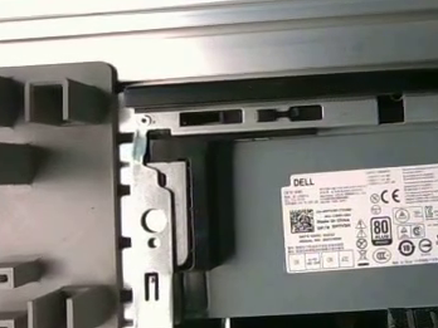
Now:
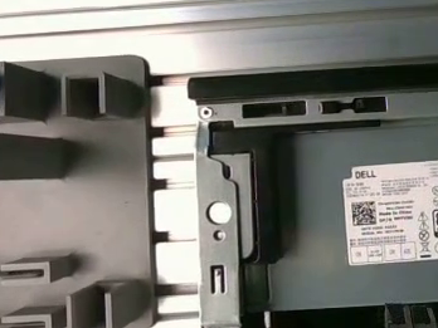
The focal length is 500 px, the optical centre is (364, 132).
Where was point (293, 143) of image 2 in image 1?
[233, 151]
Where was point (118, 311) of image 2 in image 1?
[80, 316]
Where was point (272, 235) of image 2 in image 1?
[208, 243]
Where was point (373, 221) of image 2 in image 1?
[311, 229]
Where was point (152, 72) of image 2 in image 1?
[120, 78]
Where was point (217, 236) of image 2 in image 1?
[152, 244]
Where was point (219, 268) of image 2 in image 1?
[153, 275]
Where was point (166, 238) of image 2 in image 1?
[129, 243]
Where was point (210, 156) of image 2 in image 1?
[146, 164]
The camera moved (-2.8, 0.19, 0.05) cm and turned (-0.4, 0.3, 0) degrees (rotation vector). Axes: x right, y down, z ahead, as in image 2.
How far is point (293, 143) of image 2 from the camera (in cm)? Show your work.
Match in image 1: (233, 151)
Lens distortion: small
Without the rotation = (233, 151) rotated by (0.4, -0.3, 0) degrees = (230, 148)
Parallax in x = 230 - 293 = -63 px
Pixels from centre = 230 - 364 = -134 px
Depth = (focal length × move right - pixels from centre × move ahead) / parallax = (500 × (-2.8) - (-134) × 0.05) / (-63) = (-1400 - (-6.7)) / (-63) = -1393.3 / (-63) = 22.1 cm
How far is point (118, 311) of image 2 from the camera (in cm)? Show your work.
Match in image 1: (80, 316)
Lens distortion: small
Without the rotation = (80, 316) rotated by (0.4, -0.3, 0) degrees = (77, 313)
Parallax in x = 77 - 118 = -41 px
Pixels from centre = 77 - 364 = -287 px
Depth = (focal length × move right - pixels from centre × move ahead) / parallax = (500 × (-2.8) - (-287) × 0.05) / (-41) = (-1400 - (-14.35)) / (-41) = -1385.65 / (-41) = 33.8 cm
